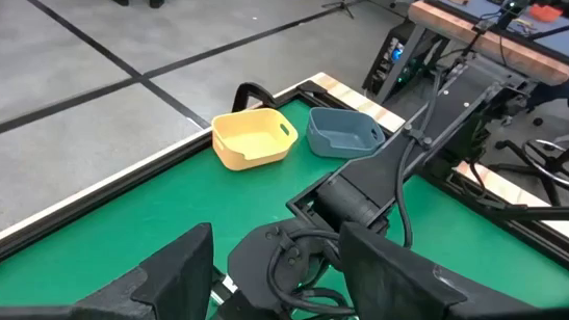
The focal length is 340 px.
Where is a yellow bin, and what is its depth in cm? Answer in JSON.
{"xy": [255, 135], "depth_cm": 71.0}
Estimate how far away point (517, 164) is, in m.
2.616
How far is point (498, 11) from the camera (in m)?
1.943
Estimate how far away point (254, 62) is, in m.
2.920
